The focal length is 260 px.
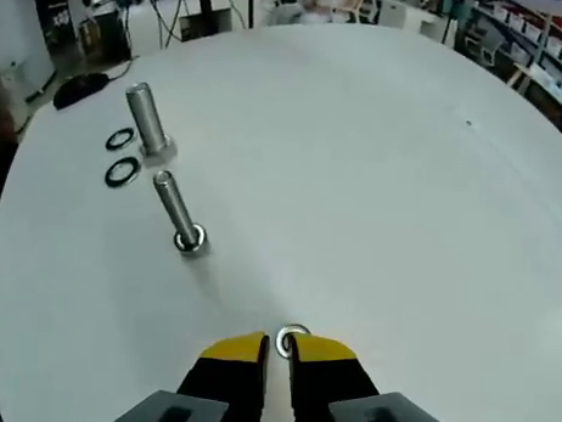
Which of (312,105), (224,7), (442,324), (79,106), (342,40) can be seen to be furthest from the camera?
(224,7)

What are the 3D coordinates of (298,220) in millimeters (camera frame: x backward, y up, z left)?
(-160, -6, -11)

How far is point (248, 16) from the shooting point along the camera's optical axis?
1405 millimetres

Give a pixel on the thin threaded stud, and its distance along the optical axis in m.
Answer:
(179,212), 0.117 m

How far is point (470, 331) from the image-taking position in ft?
0.37

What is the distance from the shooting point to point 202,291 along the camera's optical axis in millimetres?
130

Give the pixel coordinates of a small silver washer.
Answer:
(282, 341)

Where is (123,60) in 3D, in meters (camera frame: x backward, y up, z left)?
(-2.335, 1.923, 1.943)

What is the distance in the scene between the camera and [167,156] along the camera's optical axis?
0.624ft

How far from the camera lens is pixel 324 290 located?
0.13m

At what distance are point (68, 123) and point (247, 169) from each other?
0.30 meters

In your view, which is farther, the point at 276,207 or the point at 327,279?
the point at 276,207

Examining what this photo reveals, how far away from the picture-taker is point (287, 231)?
155 millimetres

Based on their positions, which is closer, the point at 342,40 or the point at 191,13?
the point at 342,40

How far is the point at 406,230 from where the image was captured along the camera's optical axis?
6.21 inches

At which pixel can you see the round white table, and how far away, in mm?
[410,173], 192 mm

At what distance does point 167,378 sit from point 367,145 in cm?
22.5

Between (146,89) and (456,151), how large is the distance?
0.29 m

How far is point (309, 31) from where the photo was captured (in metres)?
0.48

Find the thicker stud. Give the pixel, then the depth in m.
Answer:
[146, 118], 0.162 m

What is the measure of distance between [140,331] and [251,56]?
1.278 feet
